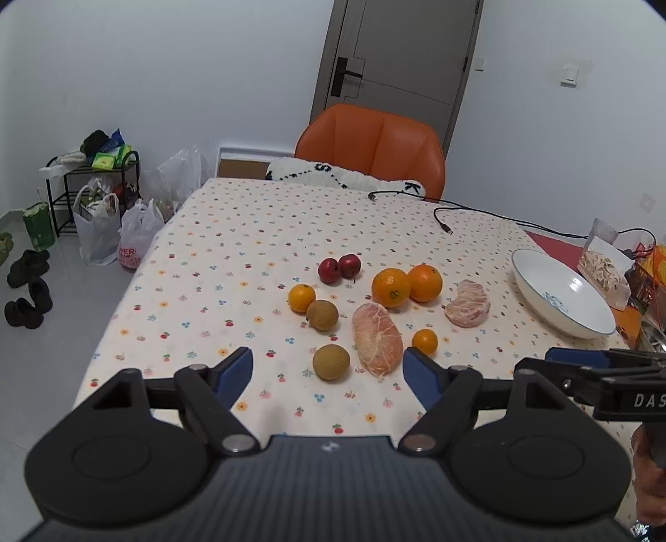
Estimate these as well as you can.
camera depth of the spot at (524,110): 108.3 centimetres
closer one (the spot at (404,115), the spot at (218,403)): the spot at (218,403)
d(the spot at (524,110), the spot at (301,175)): 113.2 centimetres
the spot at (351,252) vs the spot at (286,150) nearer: the spot at (351,252)
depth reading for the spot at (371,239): 43.0 centimetres
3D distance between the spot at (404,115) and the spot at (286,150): 72.5 centimetres
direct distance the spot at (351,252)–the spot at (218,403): 32.5 centimetres
